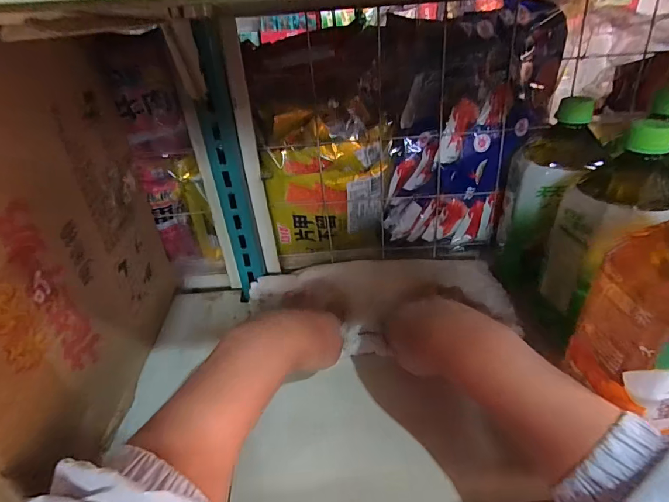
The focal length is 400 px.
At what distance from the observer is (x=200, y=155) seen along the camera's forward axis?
430 mm

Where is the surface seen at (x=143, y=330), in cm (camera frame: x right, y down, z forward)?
(-19.4, 8.0, 41.0)

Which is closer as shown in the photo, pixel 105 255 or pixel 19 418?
pixel 19 418

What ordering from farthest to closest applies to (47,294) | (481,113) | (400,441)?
1. (481,113)
2. (400,441)
3. (47,294)

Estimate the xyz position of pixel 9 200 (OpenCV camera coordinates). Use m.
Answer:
(-0.192, -0.030, 0.238)

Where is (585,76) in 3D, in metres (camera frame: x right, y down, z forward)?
(0.365, -0.254, 0.587)

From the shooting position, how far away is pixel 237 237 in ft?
1.533

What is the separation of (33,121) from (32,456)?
0.692 ft

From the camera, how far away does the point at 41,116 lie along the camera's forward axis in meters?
0.274

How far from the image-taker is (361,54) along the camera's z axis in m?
0.466

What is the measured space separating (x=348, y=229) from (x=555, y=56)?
310 millimetres

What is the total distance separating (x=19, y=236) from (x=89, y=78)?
161mm

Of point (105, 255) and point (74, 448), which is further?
point (105, 255)

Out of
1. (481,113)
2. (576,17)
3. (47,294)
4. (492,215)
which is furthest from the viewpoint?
(576,17)

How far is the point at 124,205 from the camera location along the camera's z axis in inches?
15.09

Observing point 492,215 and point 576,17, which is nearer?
point 492,215

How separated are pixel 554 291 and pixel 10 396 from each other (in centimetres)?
42.7

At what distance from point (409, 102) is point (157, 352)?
1.250ft

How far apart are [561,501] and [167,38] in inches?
15.90

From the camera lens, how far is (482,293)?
17.56 inches

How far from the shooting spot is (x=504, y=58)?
41.7 cm

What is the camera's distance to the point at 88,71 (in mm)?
332

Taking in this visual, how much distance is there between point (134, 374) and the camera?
388 mm
